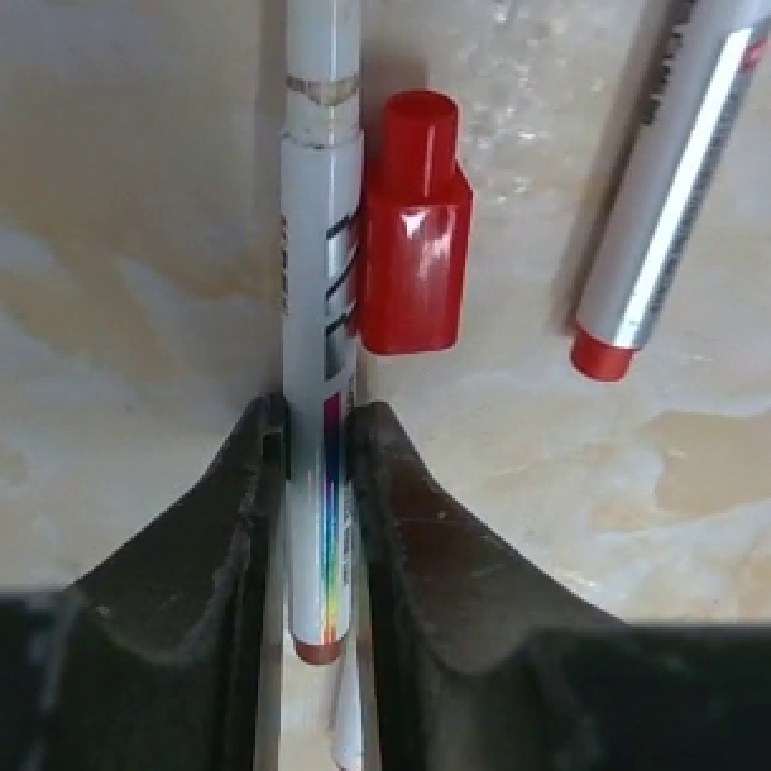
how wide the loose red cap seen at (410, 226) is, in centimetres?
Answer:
1.3 centimetres
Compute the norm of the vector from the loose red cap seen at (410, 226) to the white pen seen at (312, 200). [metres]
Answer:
0.013 metres
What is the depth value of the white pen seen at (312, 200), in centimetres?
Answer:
11.9 centimetres
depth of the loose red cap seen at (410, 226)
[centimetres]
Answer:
12.2 centimetres
